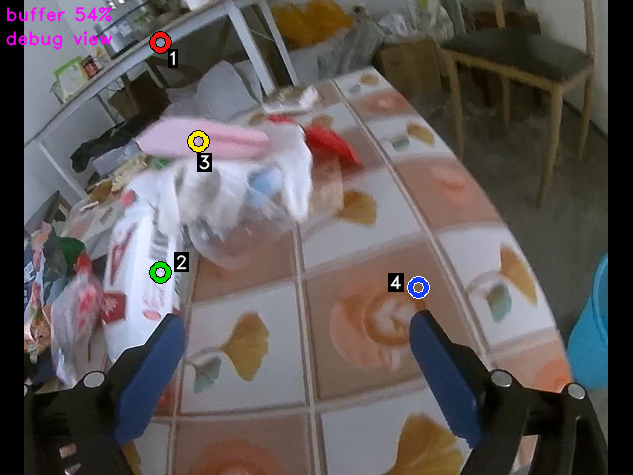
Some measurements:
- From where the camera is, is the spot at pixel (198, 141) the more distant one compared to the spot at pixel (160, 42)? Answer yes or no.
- no
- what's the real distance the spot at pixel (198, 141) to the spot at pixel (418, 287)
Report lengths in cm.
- 18.1 centimetres
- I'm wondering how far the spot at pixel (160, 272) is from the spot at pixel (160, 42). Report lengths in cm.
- 89.7 centimetres
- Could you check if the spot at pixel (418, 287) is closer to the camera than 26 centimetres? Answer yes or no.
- yes
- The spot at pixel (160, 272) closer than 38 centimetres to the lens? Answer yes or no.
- yes
